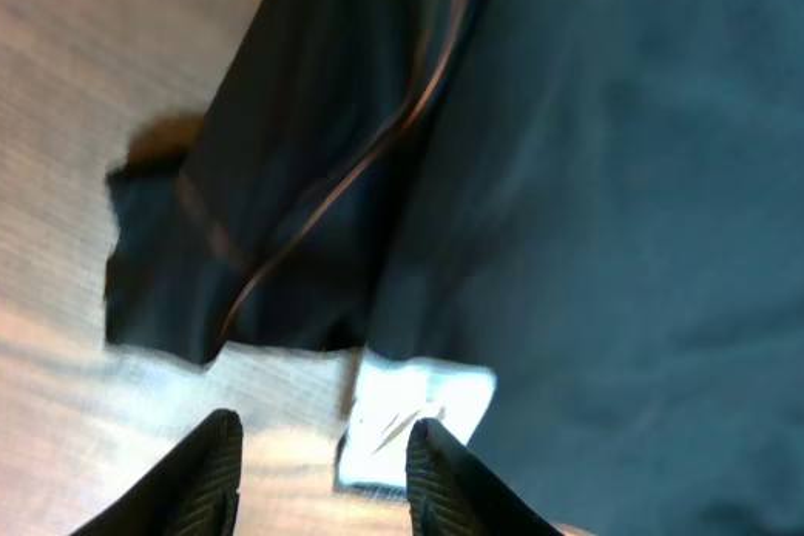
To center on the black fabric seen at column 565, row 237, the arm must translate right.
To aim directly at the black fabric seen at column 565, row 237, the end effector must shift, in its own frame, up.
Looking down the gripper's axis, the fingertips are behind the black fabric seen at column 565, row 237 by 3.1 cm.
